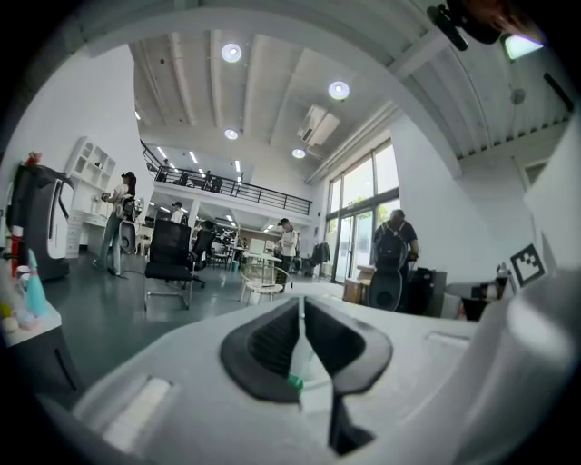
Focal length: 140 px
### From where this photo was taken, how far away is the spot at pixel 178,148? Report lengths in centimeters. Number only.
456.6

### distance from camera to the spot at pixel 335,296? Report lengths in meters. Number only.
2.805

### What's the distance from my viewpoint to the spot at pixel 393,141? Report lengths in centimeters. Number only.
254.6

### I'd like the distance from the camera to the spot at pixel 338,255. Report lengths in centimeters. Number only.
441.9

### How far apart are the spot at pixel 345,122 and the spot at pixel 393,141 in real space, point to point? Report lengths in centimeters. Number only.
205.5

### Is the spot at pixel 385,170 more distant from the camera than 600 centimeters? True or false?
False.

